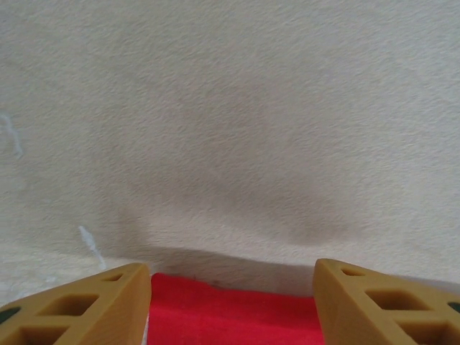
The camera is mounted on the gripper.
How far up or down in the gripper frame must the TCP shift to be aligned with the red cloth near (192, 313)?
=> About 1.5 cm down.
What's the depth to the red cloth?
=> Looks like 9.7 cm.
How should I move, left or right, to get my gripper in line with the red cloth?
=> Looks like left.
